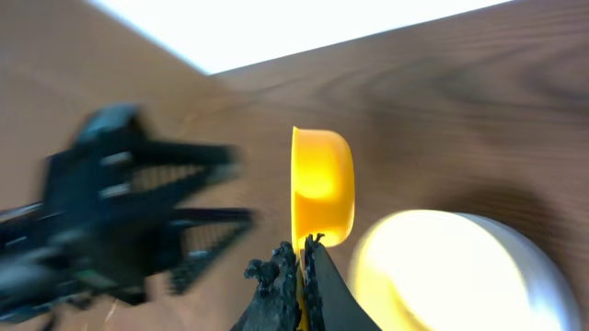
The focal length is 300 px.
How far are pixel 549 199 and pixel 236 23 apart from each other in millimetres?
562

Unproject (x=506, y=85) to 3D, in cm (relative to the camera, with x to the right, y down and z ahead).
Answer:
(22.7, -8.4, 31.3)

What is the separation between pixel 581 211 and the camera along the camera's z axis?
24.0cm

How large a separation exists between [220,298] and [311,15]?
500mm

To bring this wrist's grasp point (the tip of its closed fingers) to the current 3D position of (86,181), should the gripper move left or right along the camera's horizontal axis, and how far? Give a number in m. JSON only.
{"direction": "left", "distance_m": 0.098}

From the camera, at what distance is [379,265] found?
0.27m

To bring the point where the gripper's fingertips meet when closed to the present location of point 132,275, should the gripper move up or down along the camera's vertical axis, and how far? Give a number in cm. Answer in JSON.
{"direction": "down", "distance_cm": 2.8}

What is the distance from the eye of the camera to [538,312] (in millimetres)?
207

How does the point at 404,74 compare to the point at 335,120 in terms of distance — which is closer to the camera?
the point at 404,74

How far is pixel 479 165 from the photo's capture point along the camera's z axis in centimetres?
30.4

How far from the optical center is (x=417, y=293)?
0.851 ft

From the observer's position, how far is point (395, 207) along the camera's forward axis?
0.35 m

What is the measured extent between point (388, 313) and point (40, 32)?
87.6 centimetres

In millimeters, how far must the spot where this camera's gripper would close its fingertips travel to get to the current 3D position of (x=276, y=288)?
23

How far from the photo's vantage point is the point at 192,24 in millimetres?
654

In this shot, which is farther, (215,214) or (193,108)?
(193,108)

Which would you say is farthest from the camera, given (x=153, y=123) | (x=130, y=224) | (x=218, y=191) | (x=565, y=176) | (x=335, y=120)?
(x=153, y=123)

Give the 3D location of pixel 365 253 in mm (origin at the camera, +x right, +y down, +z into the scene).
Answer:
(67, 81, 269)

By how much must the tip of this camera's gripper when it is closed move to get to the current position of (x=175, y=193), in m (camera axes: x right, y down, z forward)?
(-0.058, -0.020, 0.053)

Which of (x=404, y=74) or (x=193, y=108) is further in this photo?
(x=193, y=108)

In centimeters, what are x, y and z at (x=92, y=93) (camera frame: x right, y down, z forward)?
(-49.5, -17.6, 73.6)

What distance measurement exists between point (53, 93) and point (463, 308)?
34.36 inches

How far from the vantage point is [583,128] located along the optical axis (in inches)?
10.16

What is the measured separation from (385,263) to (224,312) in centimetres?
33.3

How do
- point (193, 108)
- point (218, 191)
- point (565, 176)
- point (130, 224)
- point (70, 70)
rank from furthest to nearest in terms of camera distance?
1. point (193, 108)
2. point (70, 70)
3. point (218, 191)
4. point (565, 176)
5. point (130, 224)

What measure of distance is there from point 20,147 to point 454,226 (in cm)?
85.7

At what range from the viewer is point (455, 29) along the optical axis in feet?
1.24
